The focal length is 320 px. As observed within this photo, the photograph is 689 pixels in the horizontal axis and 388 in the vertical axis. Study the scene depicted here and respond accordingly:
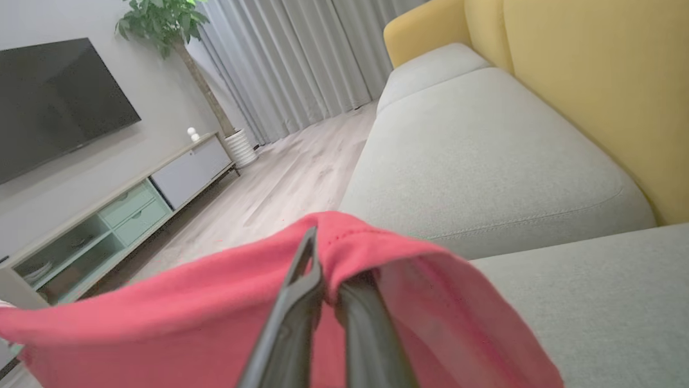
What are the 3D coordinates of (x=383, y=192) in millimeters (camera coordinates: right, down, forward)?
(88, -4, 737)

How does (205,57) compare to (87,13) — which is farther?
(205,57)

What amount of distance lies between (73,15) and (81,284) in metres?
2.156

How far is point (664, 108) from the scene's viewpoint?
436 mm

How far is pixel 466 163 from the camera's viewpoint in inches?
27.31

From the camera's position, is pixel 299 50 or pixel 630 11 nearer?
pixel 630 11

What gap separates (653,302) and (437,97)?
1.034m

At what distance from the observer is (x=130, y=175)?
2480mm

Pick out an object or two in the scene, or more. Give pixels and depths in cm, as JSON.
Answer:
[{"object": "sofa", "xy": [492, 165], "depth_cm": 64.9}, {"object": "TV", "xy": [23, 107], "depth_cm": 184.5}]

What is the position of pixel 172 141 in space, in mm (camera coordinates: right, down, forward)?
(-1641, -498, 2953)

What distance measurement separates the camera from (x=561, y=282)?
0.347 meters

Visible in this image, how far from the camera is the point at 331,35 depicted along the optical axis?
133.83 inches

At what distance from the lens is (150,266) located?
201.2 cm

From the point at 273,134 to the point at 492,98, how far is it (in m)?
3.408

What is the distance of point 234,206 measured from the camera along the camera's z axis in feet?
7.871

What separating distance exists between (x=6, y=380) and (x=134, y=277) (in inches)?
31.56

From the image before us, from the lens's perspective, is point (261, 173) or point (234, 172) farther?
point (234, 172)

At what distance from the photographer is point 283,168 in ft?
9.055
